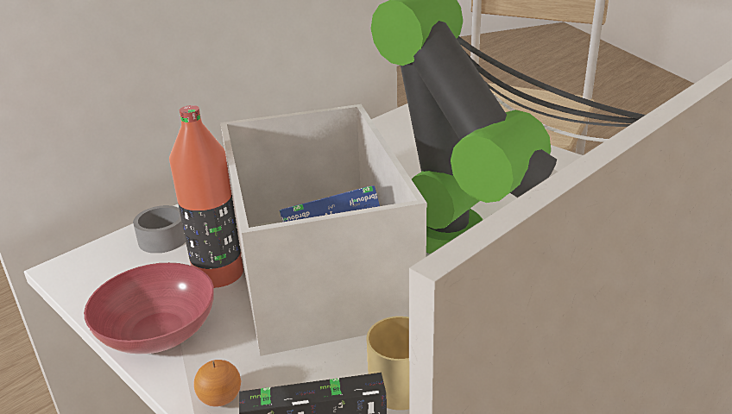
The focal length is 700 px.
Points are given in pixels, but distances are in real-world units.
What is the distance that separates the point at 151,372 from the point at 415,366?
0.683m

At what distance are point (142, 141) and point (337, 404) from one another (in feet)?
2.658

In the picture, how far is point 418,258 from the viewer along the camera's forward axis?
1.026m

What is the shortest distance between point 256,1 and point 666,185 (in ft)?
3.589

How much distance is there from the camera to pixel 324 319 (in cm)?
103.8

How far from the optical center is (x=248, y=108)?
5.212 ft

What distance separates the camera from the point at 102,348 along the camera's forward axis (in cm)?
107.2

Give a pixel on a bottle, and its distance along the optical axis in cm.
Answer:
(205, 200), 110.4 cm

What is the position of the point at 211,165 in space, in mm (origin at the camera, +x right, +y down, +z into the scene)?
(-240, -65, 1082)

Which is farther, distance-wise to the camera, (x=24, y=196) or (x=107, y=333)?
(x=24, y=196)

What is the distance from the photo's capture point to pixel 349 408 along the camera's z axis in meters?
0.852

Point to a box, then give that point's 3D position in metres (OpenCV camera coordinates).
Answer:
(333,204), at (-0.051, -0.003, 1.090)

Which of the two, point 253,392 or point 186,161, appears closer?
point 253,392

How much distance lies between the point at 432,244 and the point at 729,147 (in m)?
0.584

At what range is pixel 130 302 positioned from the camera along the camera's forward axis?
3.716 ft

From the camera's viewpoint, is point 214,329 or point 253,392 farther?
point 214,329

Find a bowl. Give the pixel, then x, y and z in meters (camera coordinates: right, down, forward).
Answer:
[150, 307], at (-0.353, 0.165, 1.140)

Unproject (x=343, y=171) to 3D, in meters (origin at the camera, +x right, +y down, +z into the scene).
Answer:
(-0.044, -0.069, 1.347)

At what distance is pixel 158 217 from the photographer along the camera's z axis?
134.7 centimetres

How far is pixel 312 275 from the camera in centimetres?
99.3
